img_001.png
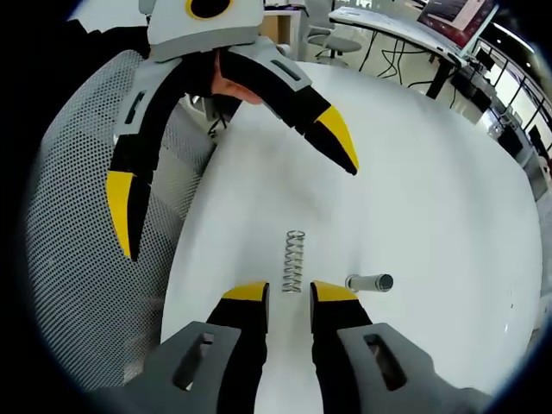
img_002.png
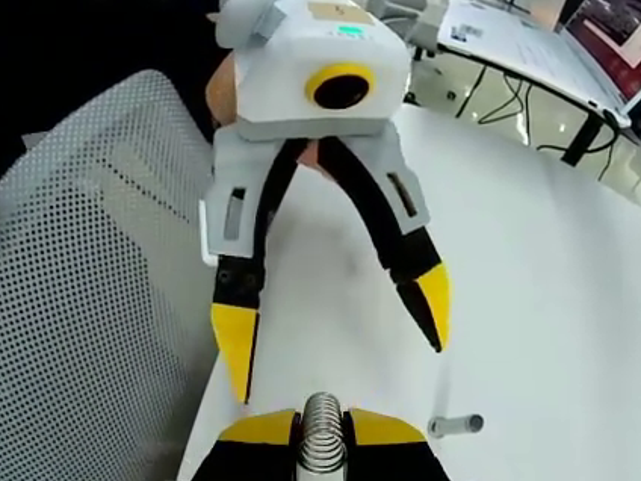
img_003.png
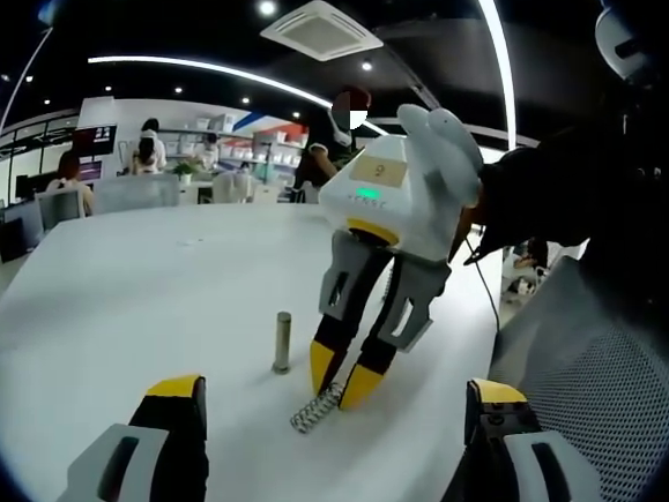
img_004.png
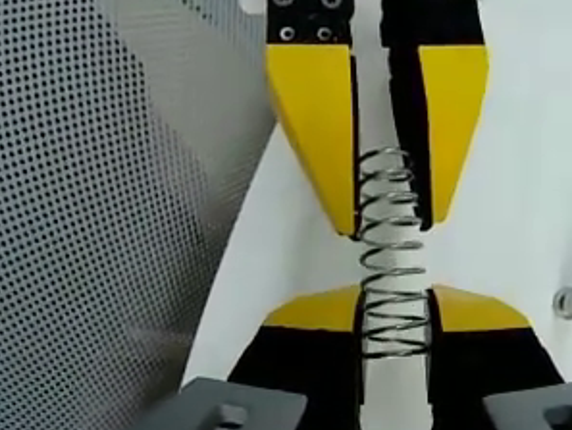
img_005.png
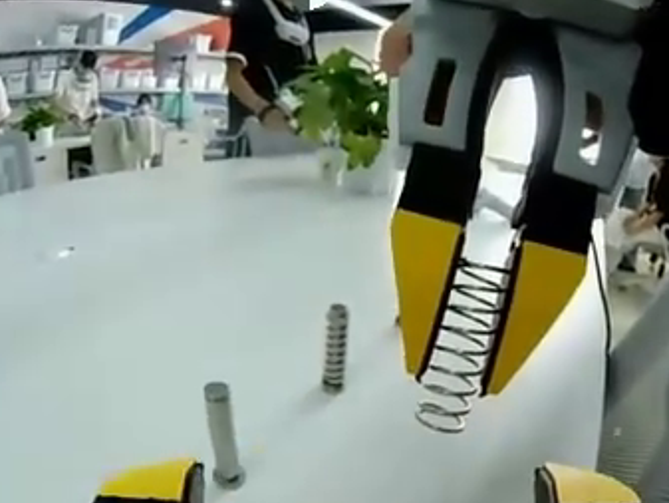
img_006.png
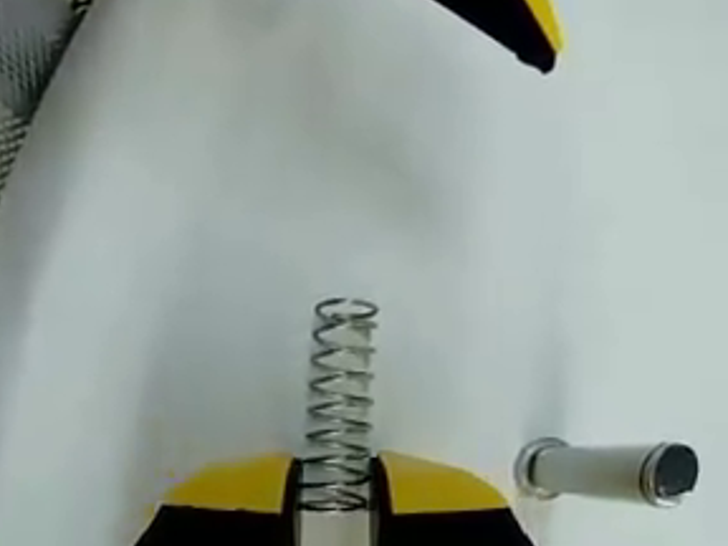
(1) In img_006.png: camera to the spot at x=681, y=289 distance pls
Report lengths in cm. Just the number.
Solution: 14.9
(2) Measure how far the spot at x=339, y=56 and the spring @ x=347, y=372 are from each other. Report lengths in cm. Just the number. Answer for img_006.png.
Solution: 10.1
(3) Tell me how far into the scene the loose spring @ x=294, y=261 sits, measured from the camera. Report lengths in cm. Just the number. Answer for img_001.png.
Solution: 14.9
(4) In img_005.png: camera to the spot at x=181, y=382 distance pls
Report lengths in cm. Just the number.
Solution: 25.8
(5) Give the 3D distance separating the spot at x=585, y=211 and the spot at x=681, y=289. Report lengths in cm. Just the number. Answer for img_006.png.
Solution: 4.1
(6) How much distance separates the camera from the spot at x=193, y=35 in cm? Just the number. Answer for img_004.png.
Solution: 20.3
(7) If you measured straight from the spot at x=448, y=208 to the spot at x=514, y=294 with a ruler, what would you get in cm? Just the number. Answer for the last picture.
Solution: 3.1
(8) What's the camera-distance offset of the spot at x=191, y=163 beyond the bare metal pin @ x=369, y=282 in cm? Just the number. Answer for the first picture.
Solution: 9.1
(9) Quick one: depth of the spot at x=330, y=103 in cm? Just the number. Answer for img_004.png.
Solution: 9.3
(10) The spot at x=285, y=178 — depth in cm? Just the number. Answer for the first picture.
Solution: 18.5
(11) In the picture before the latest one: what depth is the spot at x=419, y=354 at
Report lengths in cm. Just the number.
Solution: 11.5
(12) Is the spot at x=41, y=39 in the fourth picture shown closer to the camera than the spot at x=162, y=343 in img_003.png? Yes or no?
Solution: yes
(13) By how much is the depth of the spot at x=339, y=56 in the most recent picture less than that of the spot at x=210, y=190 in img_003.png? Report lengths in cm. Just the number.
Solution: 257.2
